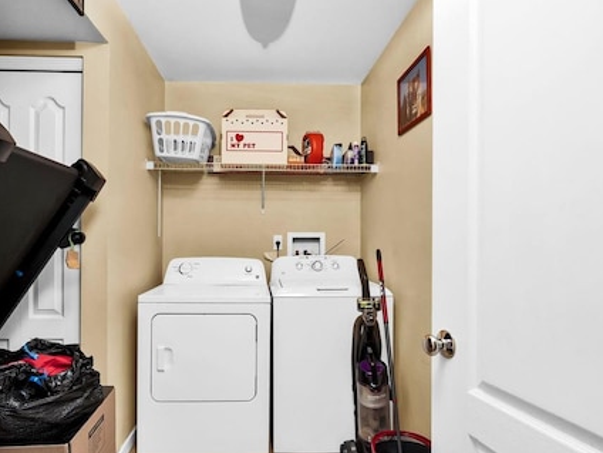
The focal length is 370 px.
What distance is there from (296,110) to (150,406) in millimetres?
2390

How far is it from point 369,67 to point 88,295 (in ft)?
7.98

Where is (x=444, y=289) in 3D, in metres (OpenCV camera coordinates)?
(0.36, 0.17, 0.98)

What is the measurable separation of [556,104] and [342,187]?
2.39 metres

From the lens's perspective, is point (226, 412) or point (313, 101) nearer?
point (226, 412)

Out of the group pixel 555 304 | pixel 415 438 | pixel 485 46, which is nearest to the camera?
pixel 555 304

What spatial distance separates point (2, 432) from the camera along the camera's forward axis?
0.98 metres

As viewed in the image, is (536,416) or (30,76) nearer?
(536,416)

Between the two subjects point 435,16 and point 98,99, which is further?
point 98,99

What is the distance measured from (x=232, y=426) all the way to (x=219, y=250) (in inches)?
53.6

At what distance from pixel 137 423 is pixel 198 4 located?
7.84 ft

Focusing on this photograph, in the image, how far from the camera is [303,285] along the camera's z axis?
92.3 inches

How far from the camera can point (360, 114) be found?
3.14 m

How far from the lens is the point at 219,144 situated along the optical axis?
9.79 ft

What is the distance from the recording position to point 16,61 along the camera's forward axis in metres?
1.83

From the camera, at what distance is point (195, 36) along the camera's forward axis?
7.79 ft

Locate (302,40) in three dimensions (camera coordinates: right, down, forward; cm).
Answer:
(-1, -117, 246)

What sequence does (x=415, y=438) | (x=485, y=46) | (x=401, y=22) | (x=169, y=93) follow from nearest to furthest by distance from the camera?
(x=485, y=46), (x=415, y=438), (x=401, y=22), (x=169, y=93)

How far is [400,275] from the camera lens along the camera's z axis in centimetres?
222

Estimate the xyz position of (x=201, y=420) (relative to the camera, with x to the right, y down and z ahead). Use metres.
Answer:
(-0.58, 1.12, 1.99)

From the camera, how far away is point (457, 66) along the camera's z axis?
0.96 meters

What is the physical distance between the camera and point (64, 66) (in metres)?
1.86

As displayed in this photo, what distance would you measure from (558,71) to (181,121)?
221 centimetres
